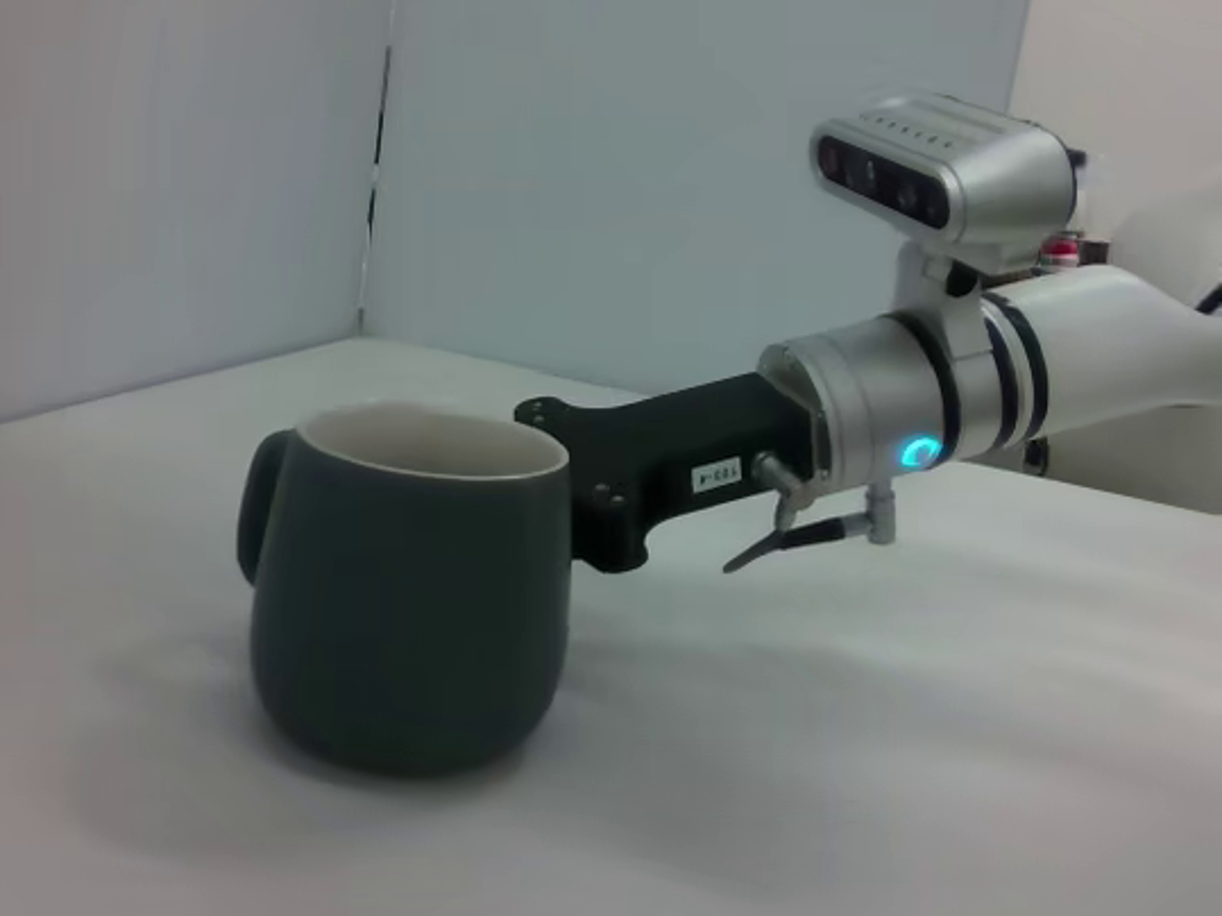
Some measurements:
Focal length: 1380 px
| the cup seen at (402, 529) width across | 9.2 cm. |
| distance camera to the cup seen at (402, 529) | 37.6 cm. |
